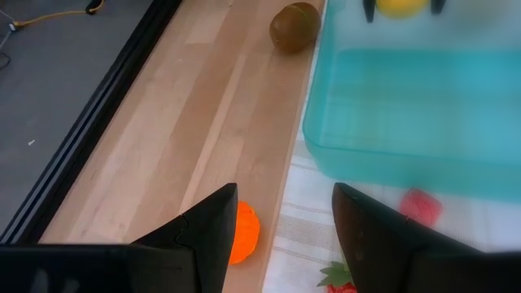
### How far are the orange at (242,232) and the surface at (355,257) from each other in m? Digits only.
0.131

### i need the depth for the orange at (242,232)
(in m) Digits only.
0.203

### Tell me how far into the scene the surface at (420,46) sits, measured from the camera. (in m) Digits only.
0.290

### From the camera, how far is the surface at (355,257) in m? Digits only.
0.084

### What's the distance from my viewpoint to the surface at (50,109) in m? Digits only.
1.817

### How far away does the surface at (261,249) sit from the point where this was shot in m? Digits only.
0.221

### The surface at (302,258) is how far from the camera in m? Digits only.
0.210

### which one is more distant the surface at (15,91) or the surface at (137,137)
surface at (15,91)

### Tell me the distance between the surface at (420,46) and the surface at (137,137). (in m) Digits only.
0.341

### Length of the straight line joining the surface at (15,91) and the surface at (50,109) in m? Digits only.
0.474

